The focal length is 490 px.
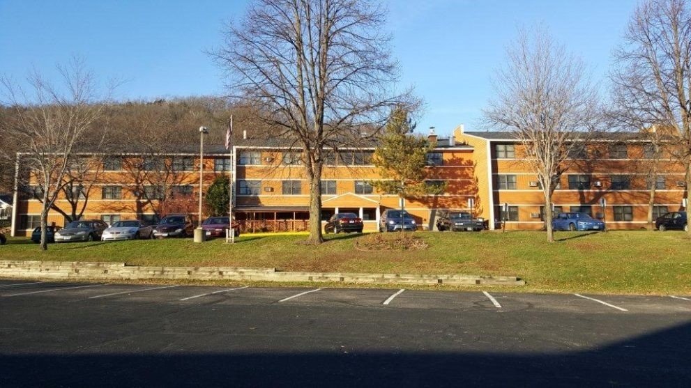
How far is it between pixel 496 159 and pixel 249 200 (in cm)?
2390

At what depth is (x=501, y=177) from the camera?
46.9 meters

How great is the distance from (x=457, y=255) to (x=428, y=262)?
5.64 feet

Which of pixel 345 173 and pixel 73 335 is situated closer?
pixel 73 335

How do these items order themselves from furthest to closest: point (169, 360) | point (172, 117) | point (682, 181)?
point (172, 117) → point (682, 181) → point (169, 360)

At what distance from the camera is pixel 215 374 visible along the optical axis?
5.80m

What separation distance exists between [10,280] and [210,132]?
123 ft

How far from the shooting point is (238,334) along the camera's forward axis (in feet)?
26.7

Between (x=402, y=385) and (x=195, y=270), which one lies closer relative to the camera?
(x=402, y=385)

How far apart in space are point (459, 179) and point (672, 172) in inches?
754

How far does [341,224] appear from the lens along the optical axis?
3275cm

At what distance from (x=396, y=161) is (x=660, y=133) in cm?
2246

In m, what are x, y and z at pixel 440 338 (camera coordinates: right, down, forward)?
(1.52, 2.31, 7.92)

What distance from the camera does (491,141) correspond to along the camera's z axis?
46375mm

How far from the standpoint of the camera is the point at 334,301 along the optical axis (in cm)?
1234

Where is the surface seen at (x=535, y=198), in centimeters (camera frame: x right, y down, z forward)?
(1807, 46, 4697)

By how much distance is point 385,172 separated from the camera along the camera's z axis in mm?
46031

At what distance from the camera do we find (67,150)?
25609 millimetres

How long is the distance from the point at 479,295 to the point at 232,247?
14.2 metres

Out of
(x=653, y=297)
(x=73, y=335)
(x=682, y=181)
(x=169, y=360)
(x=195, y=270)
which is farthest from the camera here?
(x=682, y=181)

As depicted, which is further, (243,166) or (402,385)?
(243,166)

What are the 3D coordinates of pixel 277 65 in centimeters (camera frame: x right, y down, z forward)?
(-315, -594, 2280)

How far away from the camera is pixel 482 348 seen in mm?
7215
